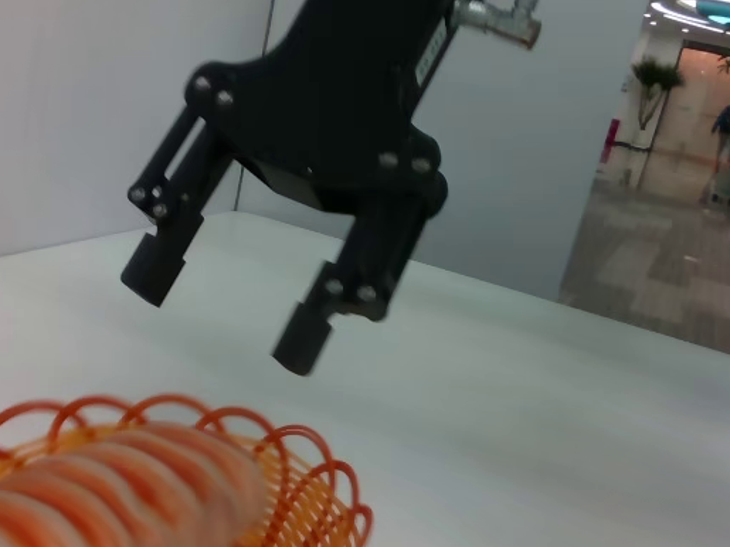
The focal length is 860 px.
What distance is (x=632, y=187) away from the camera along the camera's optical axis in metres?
4.57

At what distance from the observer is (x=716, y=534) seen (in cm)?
43.5

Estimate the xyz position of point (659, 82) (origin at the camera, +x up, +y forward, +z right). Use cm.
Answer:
(94.8, 443.3, 146.1)

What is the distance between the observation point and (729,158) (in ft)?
14.96

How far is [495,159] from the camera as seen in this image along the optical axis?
90.9 cm

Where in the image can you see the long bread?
(78,520)

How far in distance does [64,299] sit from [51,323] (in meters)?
0.05

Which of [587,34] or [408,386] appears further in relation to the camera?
[587,34]

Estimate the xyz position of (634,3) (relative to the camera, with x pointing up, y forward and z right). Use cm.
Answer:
(26.5, 87.4, 26.3)

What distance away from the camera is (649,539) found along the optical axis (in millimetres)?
415

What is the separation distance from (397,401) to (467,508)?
0.11m

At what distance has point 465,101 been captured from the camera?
2.927 feet

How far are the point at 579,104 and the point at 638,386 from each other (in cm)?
36.7

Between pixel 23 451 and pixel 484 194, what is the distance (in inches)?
26.75

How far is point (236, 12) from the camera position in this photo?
807 mm

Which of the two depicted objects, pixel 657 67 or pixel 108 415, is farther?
pixel 657 67

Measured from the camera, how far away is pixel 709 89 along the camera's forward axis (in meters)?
4.45
